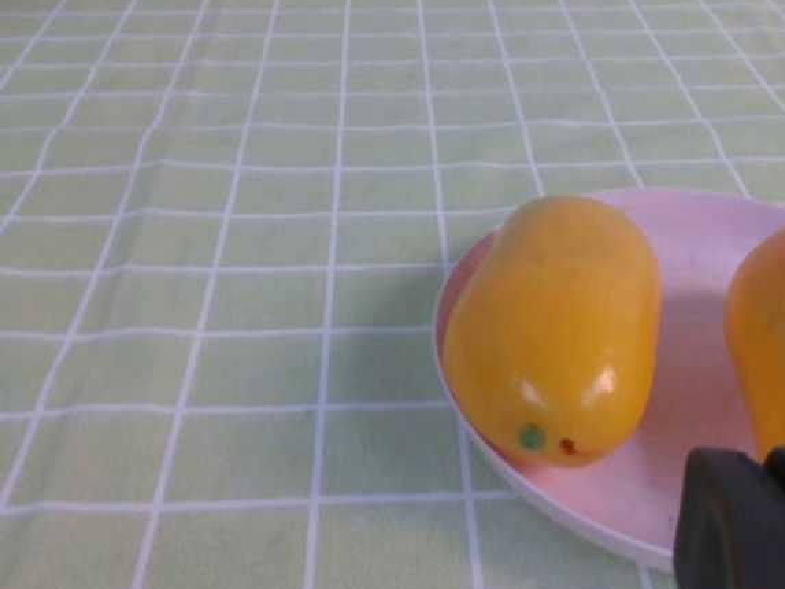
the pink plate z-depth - 26 cm
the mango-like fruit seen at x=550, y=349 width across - 6 cm
